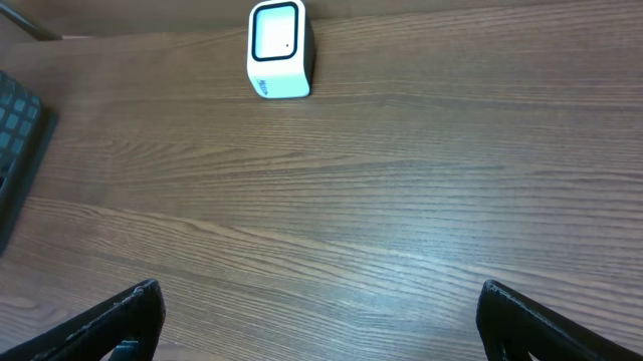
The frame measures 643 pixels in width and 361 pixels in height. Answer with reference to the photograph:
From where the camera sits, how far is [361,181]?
0.43 meters

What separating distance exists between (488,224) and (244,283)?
308 mm

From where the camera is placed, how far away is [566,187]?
0.36 metres

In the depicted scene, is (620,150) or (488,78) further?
(488,78)

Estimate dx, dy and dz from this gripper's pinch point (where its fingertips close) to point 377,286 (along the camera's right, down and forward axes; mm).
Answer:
(69, 91, 285)

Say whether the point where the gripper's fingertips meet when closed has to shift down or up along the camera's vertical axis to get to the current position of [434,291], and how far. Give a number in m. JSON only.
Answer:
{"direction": "down", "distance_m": 0.091}

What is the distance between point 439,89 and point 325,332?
13.77 inches

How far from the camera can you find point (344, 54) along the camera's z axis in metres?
0.52

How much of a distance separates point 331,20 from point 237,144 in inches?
10.49

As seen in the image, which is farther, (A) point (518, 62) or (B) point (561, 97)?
(A) point (518, 62)

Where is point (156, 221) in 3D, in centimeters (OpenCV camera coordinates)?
(-25.0, 6.5, 50.0)

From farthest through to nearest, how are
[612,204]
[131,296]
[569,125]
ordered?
[569,125] → [612,204] → [131,296]

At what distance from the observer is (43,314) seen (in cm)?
49.4

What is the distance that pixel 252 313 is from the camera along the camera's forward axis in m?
0.41

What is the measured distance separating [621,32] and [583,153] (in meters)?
0.18

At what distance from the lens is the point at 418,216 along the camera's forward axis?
0.40 metres

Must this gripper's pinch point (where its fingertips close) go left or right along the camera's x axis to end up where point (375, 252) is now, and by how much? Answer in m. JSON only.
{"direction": "right", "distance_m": 0.069}

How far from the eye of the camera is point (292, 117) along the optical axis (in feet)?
1.64

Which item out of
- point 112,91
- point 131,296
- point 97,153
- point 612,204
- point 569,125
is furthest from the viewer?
point 112,91

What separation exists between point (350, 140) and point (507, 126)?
20.0cm

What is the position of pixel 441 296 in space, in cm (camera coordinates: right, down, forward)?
(13.6, 13.0, 35.8)

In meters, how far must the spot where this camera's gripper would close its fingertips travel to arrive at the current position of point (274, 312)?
0.34

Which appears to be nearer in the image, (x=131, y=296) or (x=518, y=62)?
(x=131, y=296)

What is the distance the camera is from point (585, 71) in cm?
40.5

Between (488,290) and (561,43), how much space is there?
483 mm

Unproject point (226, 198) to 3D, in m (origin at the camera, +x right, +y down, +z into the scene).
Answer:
(-0.135, 0.028, 0.480)

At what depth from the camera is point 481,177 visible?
39.2 centimetres
